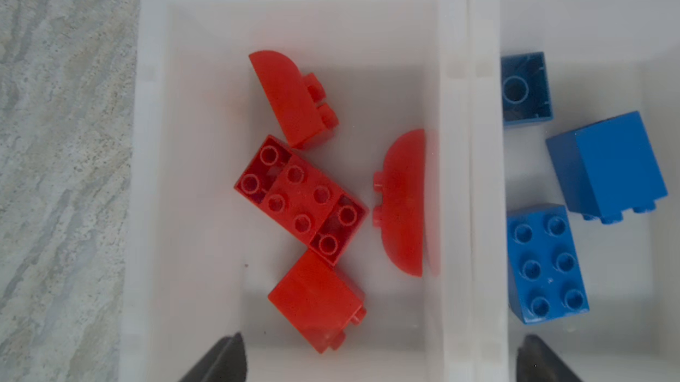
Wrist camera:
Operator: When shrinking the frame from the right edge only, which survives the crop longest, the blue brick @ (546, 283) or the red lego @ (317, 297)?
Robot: the red lego
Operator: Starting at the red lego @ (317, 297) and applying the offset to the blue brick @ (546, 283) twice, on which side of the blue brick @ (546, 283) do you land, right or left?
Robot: right
